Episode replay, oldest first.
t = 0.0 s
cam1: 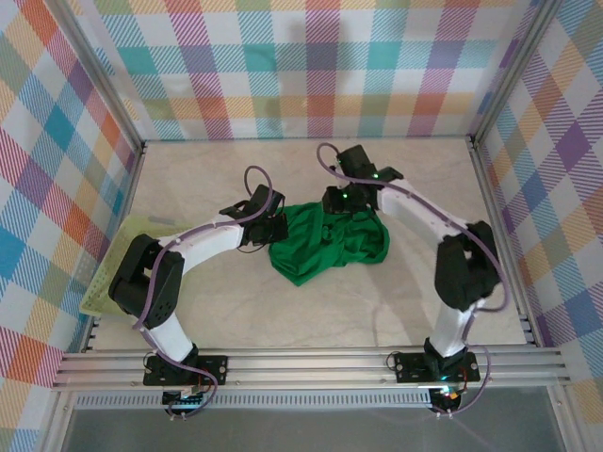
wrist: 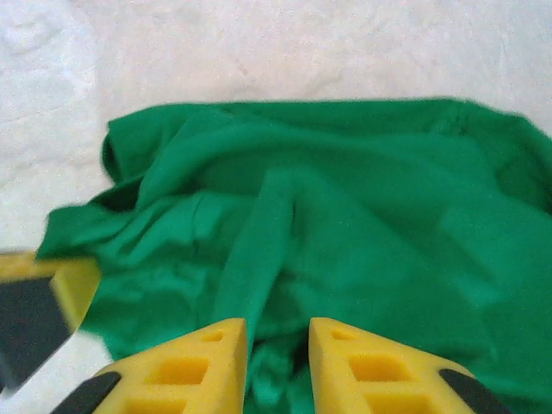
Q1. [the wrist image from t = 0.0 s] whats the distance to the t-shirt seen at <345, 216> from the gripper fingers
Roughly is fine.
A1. 6 centimeters

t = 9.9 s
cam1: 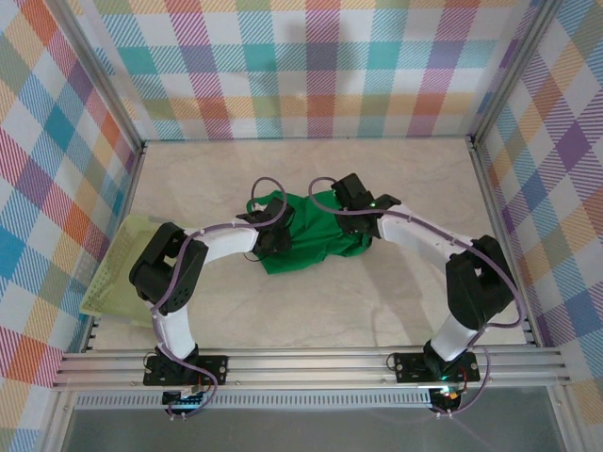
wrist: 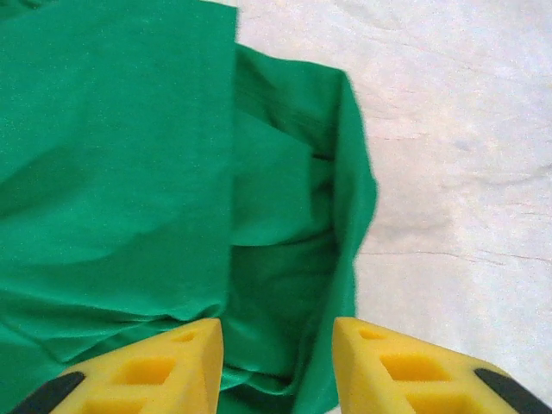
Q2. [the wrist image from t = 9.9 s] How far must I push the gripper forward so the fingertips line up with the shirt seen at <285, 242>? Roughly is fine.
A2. 9 centimeters

